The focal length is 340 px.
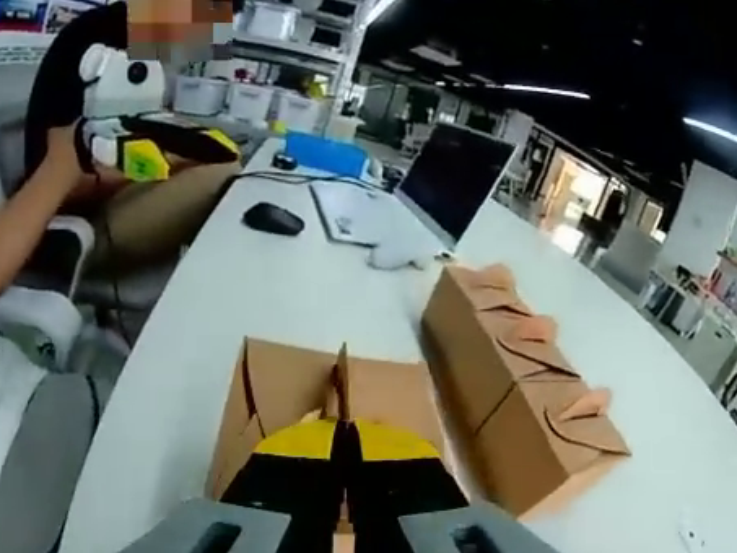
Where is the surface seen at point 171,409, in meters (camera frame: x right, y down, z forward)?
(-0.149, 0.105, 0.216)

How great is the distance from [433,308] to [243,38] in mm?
1976

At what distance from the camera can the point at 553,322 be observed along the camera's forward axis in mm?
304

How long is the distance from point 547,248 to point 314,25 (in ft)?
9.84

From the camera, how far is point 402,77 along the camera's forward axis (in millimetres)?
5257

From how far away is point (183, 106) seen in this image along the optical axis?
1613 millimetres

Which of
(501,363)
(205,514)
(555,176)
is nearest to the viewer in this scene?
(205,514)

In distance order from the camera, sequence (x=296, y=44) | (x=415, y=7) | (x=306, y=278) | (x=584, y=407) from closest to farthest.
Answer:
(x=584, y=407)
(x=306, y=278)
(x=296, y=44)
(x=415, y=7)

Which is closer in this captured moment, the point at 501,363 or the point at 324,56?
the point at 501,363

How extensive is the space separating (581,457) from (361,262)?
420 mm

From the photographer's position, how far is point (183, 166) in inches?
24.75

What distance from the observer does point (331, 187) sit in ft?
2.72

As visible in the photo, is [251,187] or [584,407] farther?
[251,187]

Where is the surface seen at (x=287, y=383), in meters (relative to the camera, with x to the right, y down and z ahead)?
(-0.035, 0.047, 0.140)

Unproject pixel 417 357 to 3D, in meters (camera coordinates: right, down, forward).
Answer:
(0.055, 0.091, 0.375)

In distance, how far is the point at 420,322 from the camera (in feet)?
1.44

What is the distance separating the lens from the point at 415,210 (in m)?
0.81

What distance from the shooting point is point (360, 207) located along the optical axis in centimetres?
74.7

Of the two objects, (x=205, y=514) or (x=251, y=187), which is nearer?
(x=205, y=514)

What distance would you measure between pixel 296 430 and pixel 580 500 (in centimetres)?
32.3

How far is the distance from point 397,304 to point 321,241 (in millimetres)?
180

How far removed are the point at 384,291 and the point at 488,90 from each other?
5.99 m

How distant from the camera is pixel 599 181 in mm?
4460
